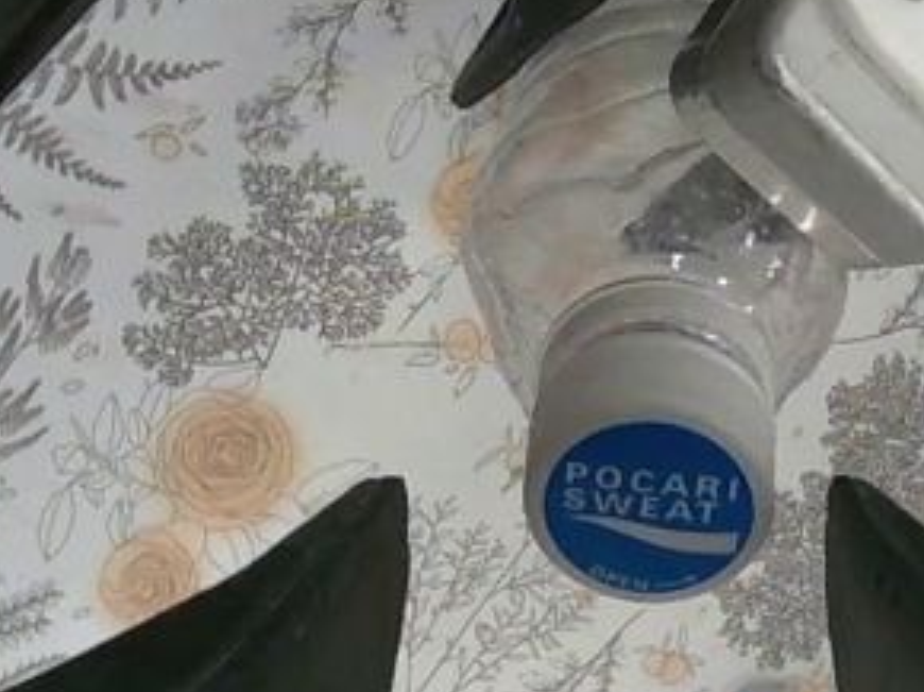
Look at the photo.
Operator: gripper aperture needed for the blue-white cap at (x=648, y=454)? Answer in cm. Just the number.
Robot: 2.8
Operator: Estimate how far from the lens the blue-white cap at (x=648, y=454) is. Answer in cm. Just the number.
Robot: 14.1
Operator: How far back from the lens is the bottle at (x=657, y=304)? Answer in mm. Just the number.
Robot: 153
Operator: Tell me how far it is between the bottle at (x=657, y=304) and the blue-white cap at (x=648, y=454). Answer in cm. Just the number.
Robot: 2.1
